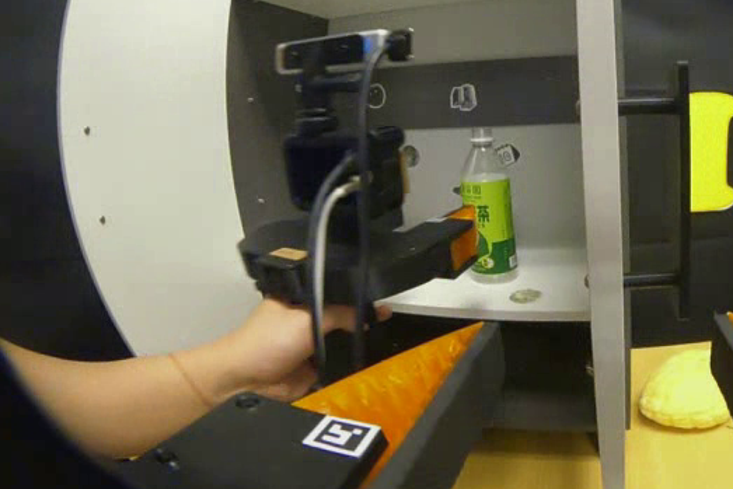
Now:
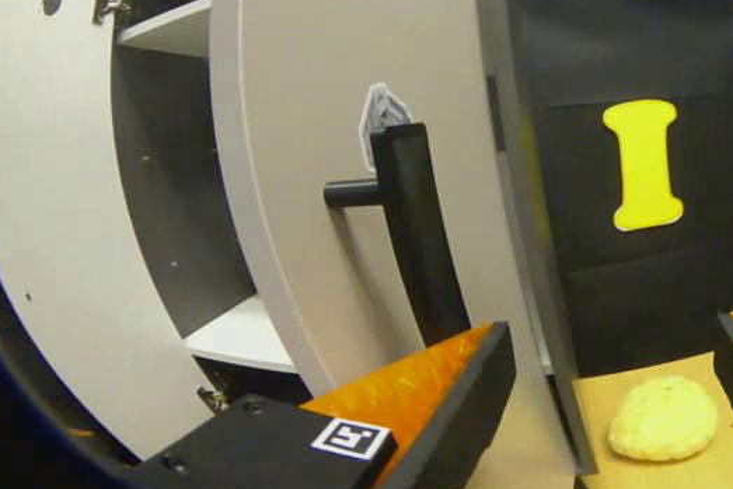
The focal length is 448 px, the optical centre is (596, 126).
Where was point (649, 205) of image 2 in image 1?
[708, 191]
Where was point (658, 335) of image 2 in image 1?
[695, 317]
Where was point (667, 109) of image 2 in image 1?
[732, 103]
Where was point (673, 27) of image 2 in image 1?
out of view
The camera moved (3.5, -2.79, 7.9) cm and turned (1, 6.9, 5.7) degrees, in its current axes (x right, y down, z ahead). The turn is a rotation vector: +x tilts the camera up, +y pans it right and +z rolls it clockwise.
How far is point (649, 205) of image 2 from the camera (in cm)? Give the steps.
In image 1: (708, 191)
Lens distortion: too large to triangulate
Depth ~ 106.0 cm
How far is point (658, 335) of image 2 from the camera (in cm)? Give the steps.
In image 1: (695, 317)
Lens distortion: too large to triangulate
Depth ~ 107.4 cm
